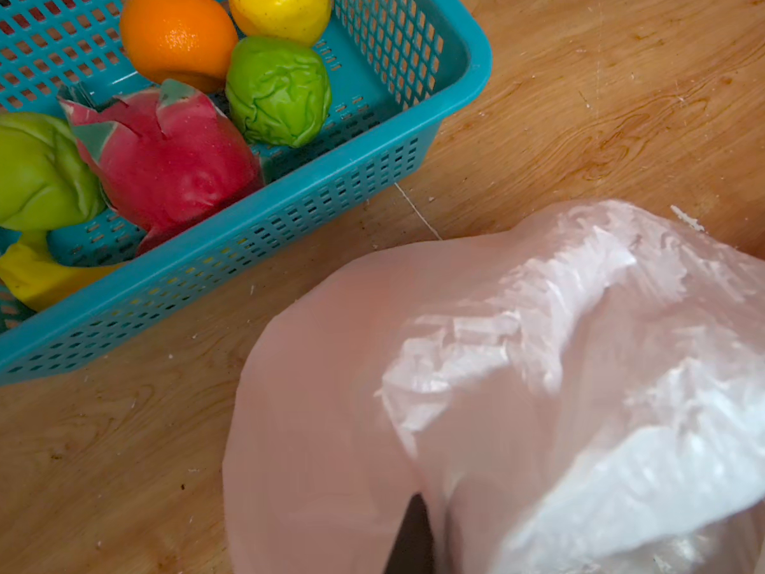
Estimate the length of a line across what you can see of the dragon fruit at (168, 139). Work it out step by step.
Real size ≈ 7.4 cm
Edge pixels: (99, 178), (219, 111)
Size in the image = √((219 − 99)² + (178 − 111)²) = 137 px
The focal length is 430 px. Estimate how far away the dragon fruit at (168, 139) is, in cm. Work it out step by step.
Distance = focal length × real size ÷ size in the image = 430 × 7.4 ÷ 137 = 23.2 cm
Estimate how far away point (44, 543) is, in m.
0.251
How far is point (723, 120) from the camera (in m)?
0.355
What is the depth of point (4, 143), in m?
0.253
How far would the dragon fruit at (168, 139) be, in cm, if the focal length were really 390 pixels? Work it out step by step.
Distance = focal length × real size ÷ size in the image = 390 × 7.4 ÷ 137 = 21.1 cm
